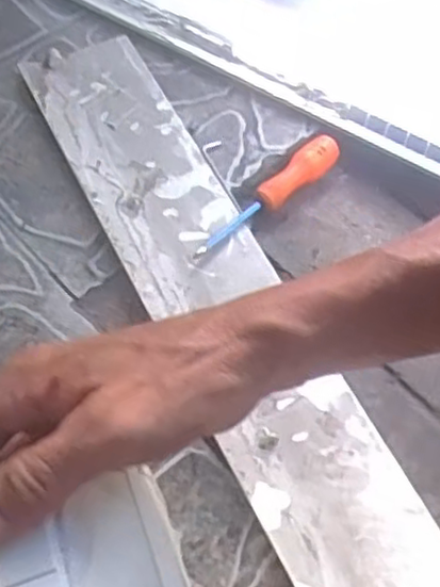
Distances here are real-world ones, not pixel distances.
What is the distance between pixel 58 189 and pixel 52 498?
0.42 m

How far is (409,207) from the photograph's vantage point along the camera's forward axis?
64.9cm

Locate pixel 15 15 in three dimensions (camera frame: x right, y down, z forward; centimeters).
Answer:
(-20.6, -28.2, 77.9)

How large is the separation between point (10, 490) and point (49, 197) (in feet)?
1.35

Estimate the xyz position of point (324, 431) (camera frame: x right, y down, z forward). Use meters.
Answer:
(0.076, 0.100, 0.524)

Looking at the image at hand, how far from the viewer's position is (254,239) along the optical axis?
614mm

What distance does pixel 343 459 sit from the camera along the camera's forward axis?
514 mm

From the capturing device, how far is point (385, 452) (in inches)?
20.31

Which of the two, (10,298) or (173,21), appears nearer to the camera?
(10,298)

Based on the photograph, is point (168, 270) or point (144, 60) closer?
point (168, 270)

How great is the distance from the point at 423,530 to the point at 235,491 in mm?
132

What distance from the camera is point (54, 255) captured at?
61.8 cm

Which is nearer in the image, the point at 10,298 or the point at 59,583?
the point at 59,583

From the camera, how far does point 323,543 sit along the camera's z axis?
1.586 feet

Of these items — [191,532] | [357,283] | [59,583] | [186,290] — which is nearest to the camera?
[59,583]

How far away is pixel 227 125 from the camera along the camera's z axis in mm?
684

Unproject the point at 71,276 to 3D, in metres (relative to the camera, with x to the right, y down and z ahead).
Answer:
(-0.118, -0.013, 0.607)

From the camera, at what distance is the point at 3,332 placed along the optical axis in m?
0.58

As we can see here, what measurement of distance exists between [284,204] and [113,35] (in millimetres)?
268

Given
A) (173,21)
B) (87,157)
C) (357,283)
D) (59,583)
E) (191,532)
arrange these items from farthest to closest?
(173,21)
(87,157)
(191,532)
(357,283)
(59,583)

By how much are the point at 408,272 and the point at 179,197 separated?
354 mm

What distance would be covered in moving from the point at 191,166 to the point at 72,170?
0.333ft

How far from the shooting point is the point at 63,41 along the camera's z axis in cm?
74.6
